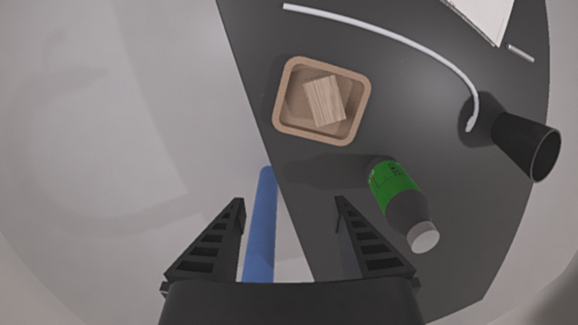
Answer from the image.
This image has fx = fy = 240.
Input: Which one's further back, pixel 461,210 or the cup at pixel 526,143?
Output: pixel 461,210
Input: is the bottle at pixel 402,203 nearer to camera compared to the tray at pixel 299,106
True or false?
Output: True.
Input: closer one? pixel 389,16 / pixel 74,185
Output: pixel 389,16
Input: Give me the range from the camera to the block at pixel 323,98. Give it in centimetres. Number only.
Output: 23.7
